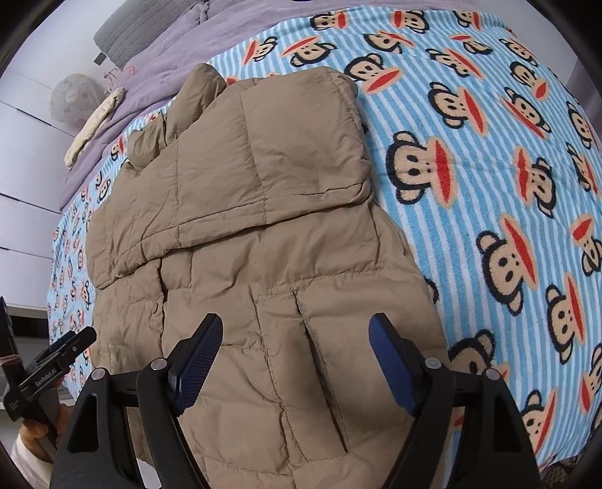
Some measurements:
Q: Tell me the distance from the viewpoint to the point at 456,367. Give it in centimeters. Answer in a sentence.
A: The point at 456,367 sits 14.1 cm from the camera.
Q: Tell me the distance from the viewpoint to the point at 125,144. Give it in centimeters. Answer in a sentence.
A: The point at 125,144 sits 42.4 cm from the camera.
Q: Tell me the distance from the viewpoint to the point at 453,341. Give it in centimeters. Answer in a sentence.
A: The point at 453,341 sits 15.2 cm from the camera.
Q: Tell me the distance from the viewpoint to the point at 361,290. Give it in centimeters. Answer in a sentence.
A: The point at 361,290 sits 16.4 cm from the camera.
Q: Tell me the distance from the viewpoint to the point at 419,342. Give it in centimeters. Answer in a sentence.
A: The point at 419,342 sits 13.9 cm from the camera.
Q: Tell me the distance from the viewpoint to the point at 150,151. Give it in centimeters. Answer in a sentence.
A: The point at 150,151 sits 29.1 cm from the camera.
